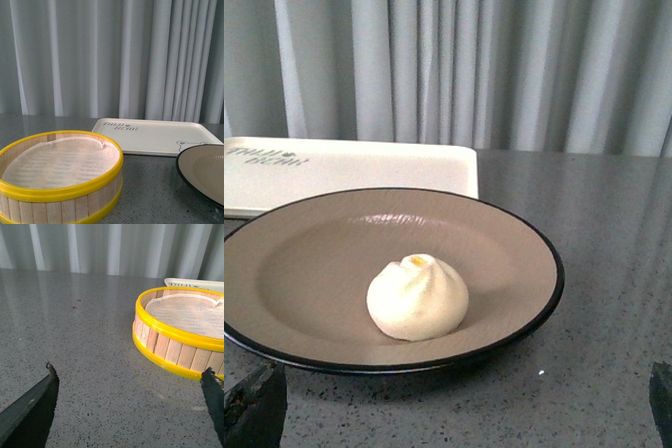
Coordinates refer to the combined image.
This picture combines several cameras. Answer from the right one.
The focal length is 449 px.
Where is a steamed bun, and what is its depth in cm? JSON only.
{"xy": [417, 298], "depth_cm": 23.7}
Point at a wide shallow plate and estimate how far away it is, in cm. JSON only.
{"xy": [276, 276], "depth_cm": 30.3}
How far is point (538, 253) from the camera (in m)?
0.299
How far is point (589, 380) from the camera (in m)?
0.263
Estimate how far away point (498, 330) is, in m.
0.228
